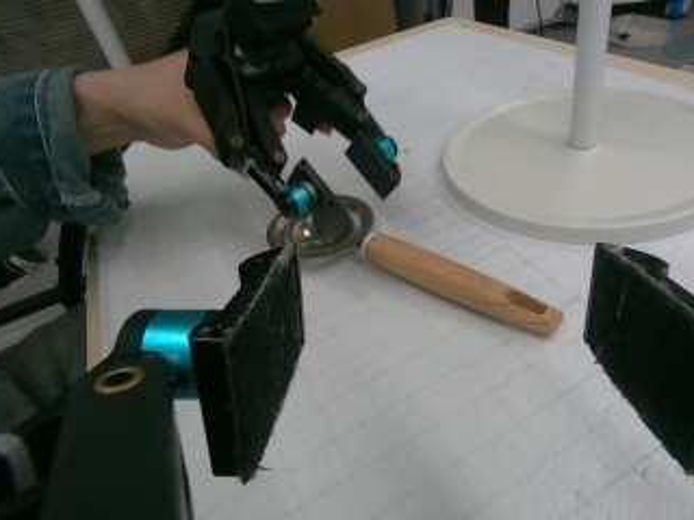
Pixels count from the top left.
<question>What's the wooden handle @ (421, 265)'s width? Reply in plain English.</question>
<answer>To fit around the wooden handle @ (421, 265), the fingers should spread 2.0 cm.</answer>
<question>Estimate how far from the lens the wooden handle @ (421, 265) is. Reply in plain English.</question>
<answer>Along the camera's viewing axis, the wooden handle @ (421, 265) is 26.3 cm out.</answer>
